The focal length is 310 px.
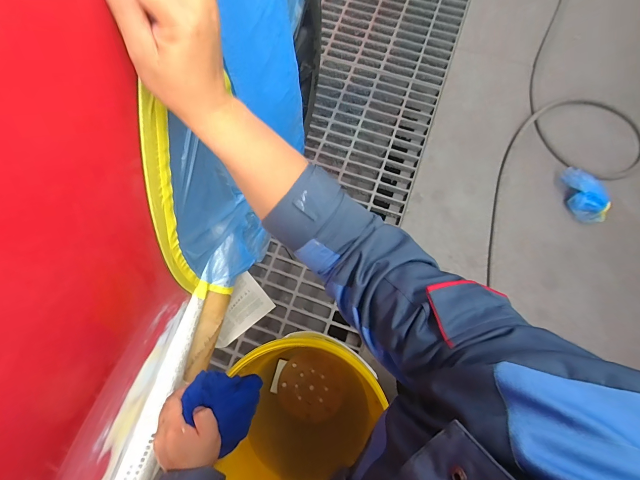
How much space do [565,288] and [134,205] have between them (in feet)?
3.292

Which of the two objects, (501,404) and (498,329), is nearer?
(501,404)

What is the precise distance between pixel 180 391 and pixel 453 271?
724 mm

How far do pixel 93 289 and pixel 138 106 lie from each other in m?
0.185

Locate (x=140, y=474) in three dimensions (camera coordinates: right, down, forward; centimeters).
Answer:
(-29.7, 38.8, 50.5)

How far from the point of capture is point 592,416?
0.167m

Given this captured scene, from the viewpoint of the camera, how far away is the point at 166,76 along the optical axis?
0.809ft

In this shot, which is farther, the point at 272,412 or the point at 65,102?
the point at 272,412

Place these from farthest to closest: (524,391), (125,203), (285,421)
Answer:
(285,421)
(125,203)
(524,391)

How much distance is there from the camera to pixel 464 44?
113.9cm

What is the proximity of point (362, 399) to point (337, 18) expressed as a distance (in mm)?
1283

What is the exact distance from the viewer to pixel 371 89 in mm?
1066

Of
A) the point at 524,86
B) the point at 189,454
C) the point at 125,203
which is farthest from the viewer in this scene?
the point at 524,86

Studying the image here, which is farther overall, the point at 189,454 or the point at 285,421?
the point at 285,421

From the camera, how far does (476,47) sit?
115.5cm

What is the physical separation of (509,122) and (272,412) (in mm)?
1083

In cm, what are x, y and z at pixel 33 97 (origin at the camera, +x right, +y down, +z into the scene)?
(-19.4, -9.7, 20.8)

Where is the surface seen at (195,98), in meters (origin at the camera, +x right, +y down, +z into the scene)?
(-0.107, -0.122, 0.263)

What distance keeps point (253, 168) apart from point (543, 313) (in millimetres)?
883

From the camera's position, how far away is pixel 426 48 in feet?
3.702

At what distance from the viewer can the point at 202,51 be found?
24.6 cm

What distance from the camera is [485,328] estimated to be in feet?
0.760

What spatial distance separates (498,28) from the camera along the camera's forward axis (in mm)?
1177
